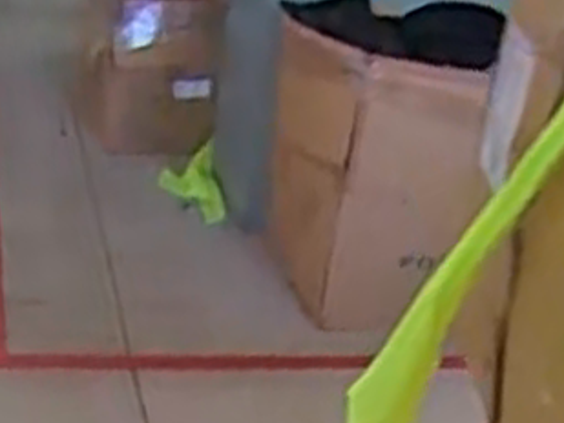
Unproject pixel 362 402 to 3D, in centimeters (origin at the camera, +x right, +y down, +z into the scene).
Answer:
(5.4, 12.8, 87.8)

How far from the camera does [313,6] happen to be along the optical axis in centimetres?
293.4

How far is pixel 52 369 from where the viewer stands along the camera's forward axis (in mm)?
2399

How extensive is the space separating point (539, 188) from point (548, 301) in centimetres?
6.1

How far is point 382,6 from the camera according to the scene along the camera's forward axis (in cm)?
294.7

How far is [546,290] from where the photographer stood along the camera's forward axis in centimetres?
71.1

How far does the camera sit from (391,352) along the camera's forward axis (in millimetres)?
847

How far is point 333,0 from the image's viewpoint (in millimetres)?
2884

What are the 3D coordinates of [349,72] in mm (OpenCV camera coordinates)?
(129, -267, 2529)

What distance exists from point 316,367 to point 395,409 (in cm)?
162.0

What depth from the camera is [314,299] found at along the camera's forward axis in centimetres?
279.1

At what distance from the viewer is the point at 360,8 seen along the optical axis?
295.0cm

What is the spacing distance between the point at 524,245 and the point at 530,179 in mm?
53

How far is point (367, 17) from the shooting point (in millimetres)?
2958

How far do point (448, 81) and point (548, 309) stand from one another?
189.7 cm

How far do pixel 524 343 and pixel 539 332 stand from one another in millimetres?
37

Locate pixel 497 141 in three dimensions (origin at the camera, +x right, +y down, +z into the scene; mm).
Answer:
(145, -47, 886)
